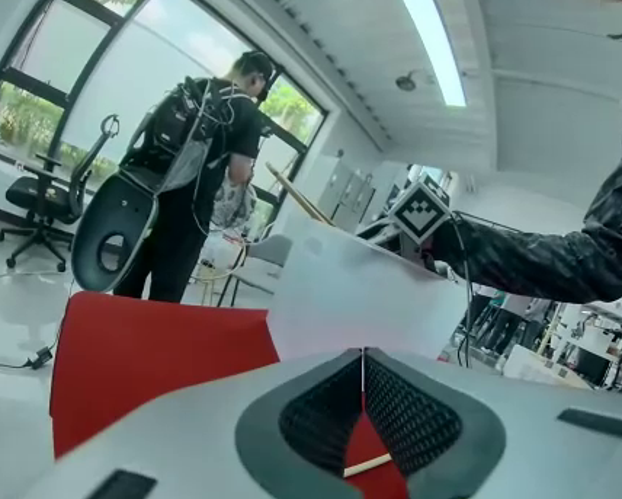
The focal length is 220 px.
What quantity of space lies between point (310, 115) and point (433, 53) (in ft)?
6.965

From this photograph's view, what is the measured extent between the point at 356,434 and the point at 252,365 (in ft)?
0.623

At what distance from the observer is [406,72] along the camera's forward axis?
1860 millimetres

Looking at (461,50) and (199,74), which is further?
(199,74)

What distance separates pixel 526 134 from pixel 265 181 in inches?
135.47

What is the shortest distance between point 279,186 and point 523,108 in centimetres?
324.6

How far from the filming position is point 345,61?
2.175 meters

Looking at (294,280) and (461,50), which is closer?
(294,280)

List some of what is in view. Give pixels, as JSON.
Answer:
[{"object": "office chair", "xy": [47, 205]}]

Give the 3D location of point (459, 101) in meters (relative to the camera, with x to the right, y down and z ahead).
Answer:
(1.293, -1.373, 1.444)

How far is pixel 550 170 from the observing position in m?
1.698

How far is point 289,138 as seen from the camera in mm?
2949

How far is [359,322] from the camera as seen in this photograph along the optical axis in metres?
0.293

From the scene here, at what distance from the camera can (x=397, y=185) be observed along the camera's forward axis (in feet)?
14.019

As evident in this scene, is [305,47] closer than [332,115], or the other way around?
[305,47]

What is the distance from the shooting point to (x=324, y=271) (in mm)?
313

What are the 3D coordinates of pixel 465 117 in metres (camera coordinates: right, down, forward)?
(1.826, -1.650, 1.981)

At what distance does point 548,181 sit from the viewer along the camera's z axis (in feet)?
5.702
